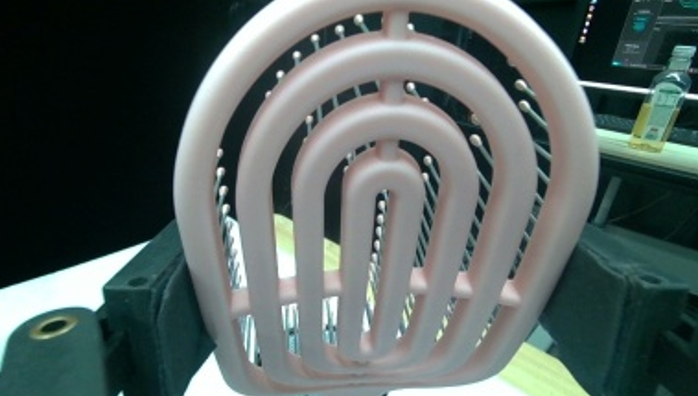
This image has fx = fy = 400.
* **bottle position in the image:** [662, 100]
